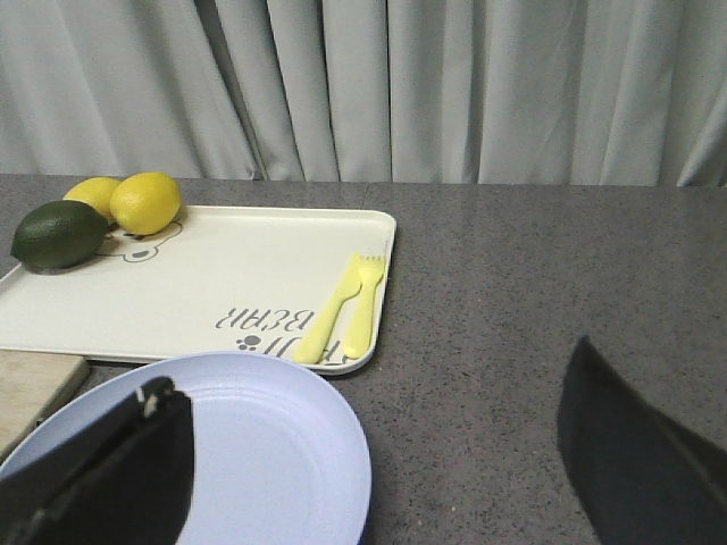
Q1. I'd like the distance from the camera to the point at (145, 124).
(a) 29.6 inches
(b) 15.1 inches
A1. a

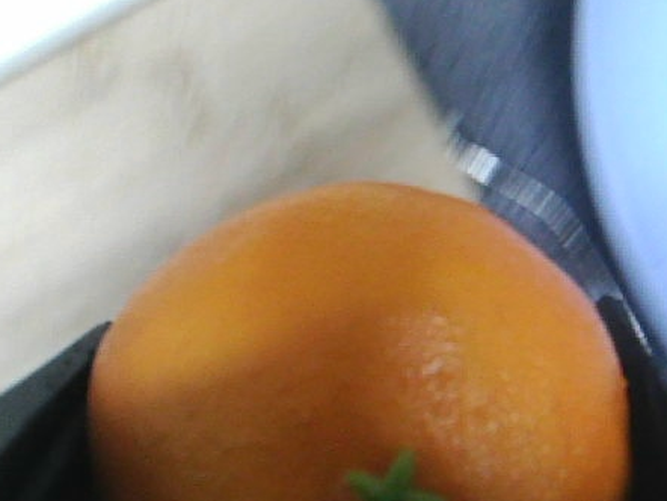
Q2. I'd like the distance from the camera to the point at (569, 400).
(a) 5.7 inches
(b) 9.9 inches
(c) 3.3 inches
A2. c

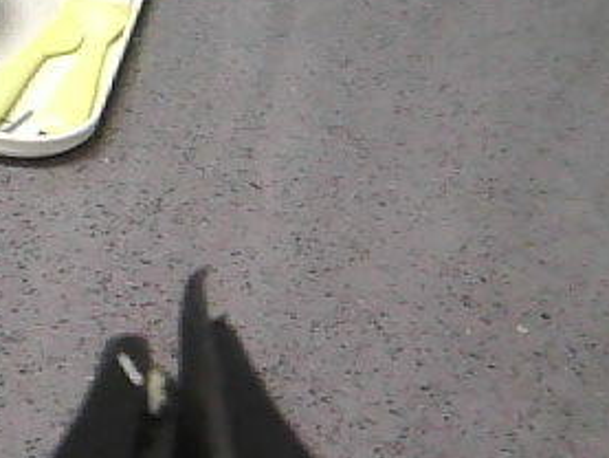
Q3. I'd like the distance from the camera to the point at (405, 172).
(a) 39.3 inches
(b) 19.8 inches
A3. b

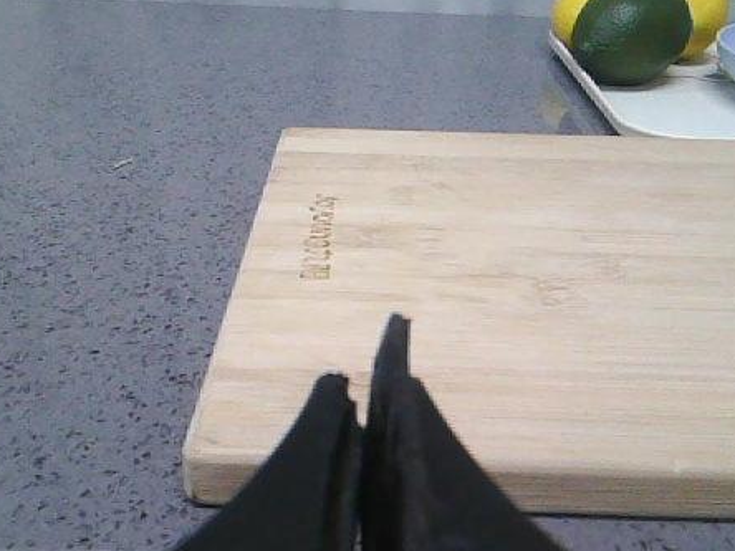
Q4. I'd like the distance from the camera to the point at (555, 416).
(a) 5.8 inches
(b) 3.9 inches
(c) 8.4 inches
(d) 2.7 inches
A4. c

